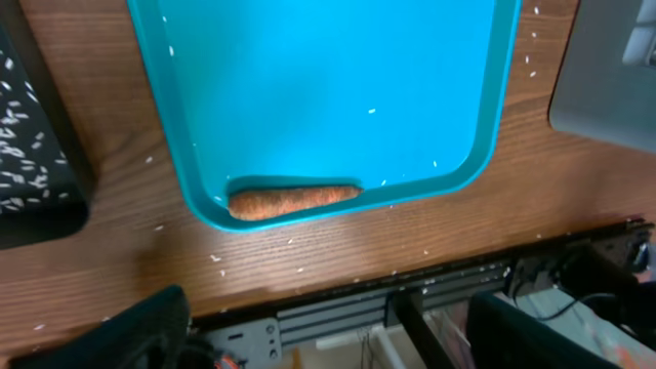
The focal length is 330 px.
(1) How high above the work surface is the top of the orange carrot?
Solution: 2.9 centimetres
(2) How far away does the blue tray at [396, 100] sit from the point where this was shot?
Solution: 30.5 centimetres
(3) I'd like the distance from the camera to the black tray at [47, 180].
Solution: 25.4 centimetres
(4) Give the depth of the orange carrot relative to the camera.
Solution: 28.3 centimetres
